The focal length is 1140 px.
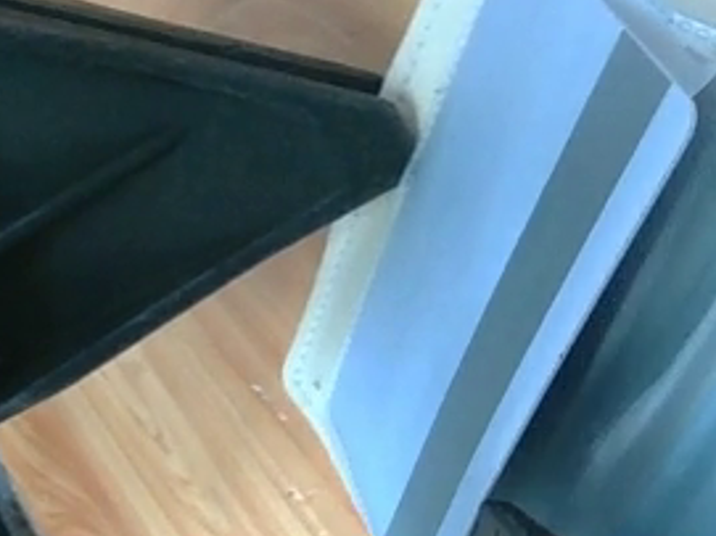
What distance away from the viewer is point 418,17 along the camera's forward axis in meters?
0.179

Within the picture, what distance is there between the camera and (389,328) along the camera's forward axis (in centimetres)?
18.0

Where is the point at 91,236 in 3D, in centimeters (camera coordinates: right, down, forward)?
(-4.1, -0.5, 17.2)

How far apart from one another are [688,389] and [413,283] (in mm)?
47

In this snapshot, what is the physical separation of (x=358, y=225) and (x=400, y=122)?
24 mm

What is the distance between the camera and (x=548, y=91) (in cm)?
14.8

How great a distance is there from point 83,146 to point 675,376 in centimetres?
8.9

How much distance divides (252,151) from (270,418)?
73 mm

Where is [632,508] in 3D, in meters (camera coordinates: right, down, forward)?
(0.035, 0.031, 0.148)

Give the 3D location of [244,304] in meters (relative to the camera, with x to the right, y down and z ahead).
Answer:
(-0.024, 0.008, 0.235)

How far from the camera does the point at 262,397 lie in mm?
232

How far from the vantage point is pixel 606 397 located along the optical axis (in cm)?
15.1

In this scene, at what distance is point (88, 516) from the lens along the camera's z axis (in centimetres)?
30.7

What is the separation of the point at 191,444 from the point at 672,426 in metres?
0.139

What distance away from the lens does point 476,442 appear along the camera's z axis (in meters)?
0.148

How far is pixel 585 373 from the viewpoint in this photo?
0.504ft

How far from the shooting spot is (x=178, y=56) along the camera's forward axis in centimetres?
17.0

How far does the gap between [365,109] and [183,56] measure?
0.093ft
